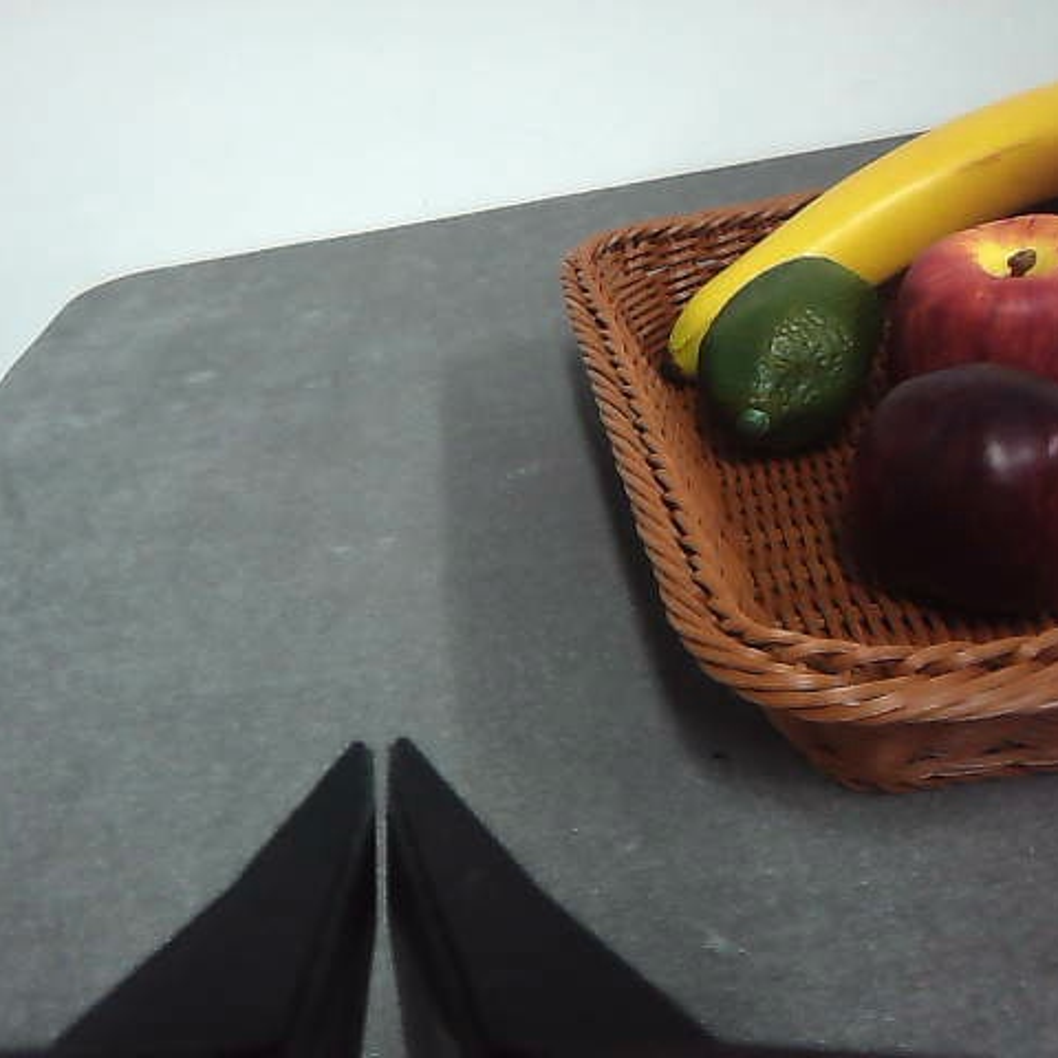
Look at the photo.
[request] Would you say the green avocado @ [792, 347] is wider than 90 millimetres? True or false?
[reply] false
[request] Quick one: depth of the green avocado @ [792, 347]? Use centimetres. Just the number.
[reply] 32.7
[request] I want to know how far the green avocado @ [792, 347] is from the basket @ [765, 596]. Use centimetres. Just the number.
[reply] 8.7
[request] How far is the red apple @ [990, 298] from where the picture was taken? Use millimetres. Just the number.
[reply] 293
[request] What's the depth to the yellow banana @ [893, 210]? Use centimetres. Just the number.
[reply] 37.0
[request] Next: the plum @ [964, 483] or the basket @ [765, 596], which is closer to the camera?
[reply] plum
